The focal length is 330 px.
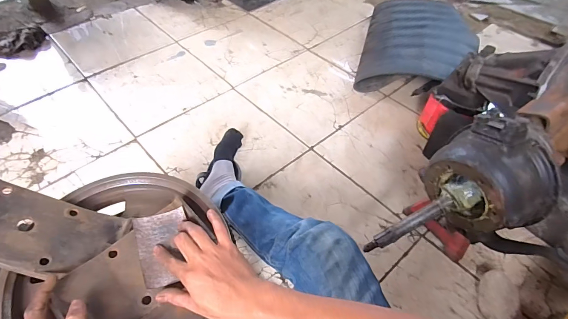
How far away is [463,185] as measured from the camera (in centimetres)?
60.2

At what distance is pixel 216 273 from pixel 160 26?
1.401 meters

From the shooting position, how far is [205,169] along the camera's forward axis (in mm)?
979

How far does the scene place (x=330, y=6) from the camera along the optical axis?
1664mm

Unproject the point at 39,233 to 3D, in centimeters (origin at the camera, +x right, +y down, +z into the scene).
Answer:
(-34.3, 10.4, 43.4)

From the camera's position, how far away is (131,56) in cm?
135.4

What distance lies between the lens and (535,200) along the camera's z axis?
1.828 ft

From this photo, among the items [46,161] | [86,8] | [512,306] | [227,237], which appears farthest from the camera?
[86,8]

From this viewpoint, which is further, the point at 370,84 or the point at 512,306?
the point at 370,84

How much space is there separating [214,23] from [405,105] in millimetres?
929

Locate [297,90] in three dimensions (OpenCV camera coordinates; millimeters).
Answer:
(46, -259, 1254)

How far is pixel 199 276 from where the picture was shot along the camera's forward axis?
0.375 m

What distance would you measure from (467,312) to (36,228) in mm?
871

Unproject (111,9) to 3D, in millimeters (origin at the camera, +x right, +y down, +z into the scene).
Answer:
(-839, -723, 1552)

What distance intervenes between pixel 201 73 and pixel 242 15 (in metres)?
0.471

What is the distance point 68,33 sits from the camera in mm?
1401

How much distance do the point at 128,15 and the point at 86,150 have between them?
833 millimetres

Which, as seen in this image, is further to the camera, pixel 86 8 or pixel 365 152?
pixel 86 8

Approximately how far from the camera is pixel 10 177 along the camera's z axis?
92.6 cm

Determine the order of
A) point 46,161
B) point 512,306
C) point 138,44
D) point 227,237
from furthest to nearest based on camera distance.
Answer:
point 138,44
point 46,161
point 512,306
point 227,237

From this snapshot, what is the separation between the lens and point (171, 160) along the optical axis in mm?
993

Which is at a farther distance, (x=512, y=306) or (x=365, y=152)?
(x=365, y=152)

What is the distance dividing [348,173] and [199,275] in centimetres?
71.1
